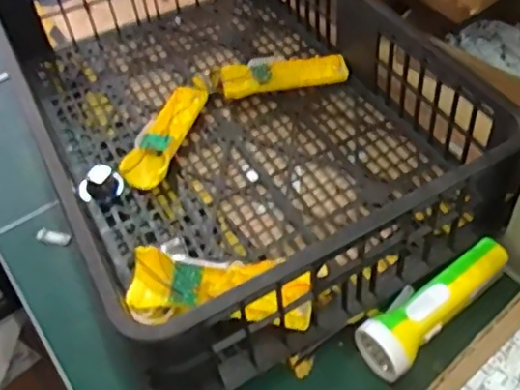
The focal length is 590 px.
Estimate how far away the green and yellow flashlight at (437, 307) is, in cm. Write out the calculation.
Endpoints: (367, 366), (494, 239)
True size ≈ 16.9 cm
Size in the image = sqrt((494 - 367)^2 + (366 - 239)^2) = 180 px
Distance = focal length * true size / size in the image = 590 * 16.9 / 180 = 55.4 cm
